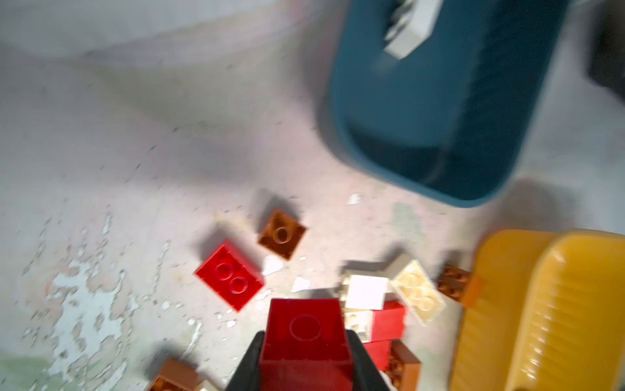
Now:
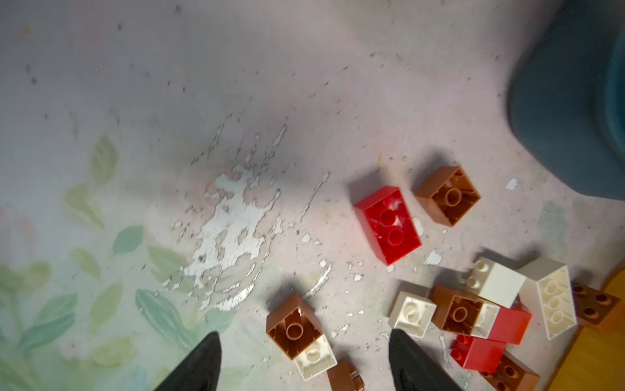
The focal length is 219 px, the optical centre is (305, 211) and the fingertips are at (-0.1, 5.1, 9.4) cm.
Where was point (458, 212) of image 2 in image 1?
[291, 246]
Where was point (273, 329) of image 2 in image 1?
out of view
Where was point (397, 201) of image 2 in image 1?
[227, 255]
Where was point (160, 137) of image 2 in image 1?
out of view
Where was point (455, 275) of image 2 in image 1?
[327, 292]
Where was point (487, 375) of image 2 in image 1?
[386, 372]
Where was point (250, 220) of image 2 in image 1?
[103, 306]
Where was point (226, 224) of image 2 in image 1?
[79, 317]
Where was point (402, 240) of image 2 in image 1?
[246, 286]
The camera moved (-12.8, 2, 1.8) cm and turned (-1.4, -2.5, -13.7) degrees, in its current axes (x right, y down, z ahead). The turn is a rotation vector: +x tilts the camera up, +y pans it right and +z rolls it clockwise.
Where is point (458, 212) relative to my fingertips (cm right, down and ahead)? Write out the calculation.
In image 1: (291, 246)
Lens distortion: small
Without the rotation = (291, 246) rotated by (1.4, 2.5, 13.7) degrees = (293, 237)
Shift in x = 293 - 458 = -165 px
Pixels from centre = 293 - 305 = -12 px
Depth = (focal length * move right - pixels from centre * move ahead) / shift = (219 * (-12.8) - (-12) * 1.8) / (-165) = (-2803.2 - (-21.6)) / (-165) = -2781.6 / (-165) = 16.9 cm
Right of the camera = (x - centre x) * depth / focal length = (458 - 305) * 16.9 / 219 = 11.8 cm
Down from the camera = (y - centre y) * depth / focal length = (212 - 211) * 16.9 / 219 = 0.1 cm
From the fingertips = (right, down, depth) - fingertips = (11.8, 0.1, 16.9) - (-0.1, 5.1, 9.4) = (11.9, -5.0, 7.5) cm
Between the fingers? no
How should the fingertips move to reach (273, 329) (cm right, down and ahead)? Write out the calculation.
In image 1: out of view, so can't triangulate
Depth ≈ 17.1 cm
Right of the camera ≈ -2.4 cm
Down from the camera ≈ 8.5 cm
From the fingertips = (right, down, depth) - fingertips = (-2.4, 8.5, 17.1) - (-0.1, 5.1, 9.4) = (-2.3, 3.4, 7.7) cm
Between the fingers? no
